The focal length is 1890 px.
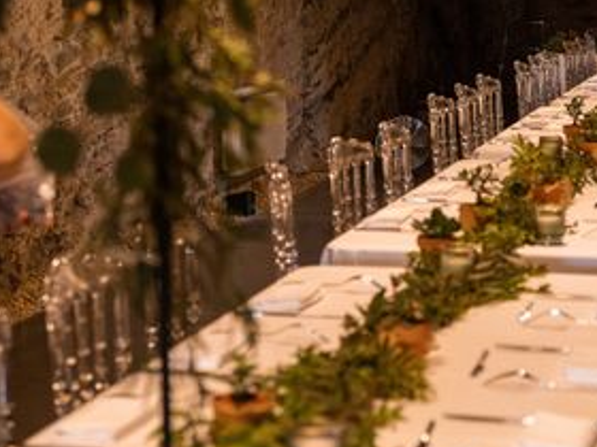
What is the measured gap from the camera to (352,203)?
765cm

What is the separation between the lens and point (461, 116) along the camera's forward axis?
908cm

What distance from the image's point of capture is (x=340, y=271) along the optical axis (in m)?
5.30

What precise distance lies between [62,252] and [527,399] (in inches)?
220

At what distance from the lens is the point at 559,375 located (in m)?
4.00

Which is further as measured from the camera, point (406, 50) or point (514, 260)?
point (406, 50)

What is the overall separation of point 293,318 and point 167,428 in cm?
244

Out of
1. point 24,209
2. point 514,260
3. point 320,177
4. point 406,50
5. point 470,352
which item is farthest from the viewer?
point 406,50

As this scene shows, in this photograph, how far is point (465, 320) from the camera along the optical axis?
4.58 meters

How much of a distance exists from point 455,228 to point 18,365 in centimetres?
279

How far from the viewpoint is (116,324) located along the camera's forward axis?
190 inches

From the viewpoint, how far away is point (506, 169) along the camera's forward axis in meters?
7.41

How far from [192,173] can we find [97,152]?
7.47 metres

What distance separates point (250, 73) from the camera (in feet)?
7.28

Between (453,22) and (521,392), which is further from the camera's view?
(453,22)

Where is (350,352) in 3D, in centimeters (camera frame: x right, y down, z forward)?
(11, 26, 386)

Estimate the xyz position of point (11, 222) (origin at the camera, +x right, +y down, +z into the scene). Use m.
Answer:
(-0.54, 0.00, 3.58)

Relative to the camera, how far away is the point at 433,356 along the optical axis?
4.18 m

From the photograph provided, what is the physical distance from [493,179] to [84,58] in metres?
3.54

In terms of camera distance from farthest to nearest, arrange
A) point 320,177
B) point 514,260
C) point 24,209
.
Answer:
point 320,177 > point 514,260 > point 24,209

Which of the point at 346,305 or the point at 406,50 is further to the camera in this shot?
the point at 406,50

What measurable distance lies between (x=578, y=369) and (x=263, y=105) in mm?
1868

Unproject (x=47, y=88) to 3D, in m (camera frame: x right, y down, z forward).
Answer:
(-1.17, -0.63, 8.88)
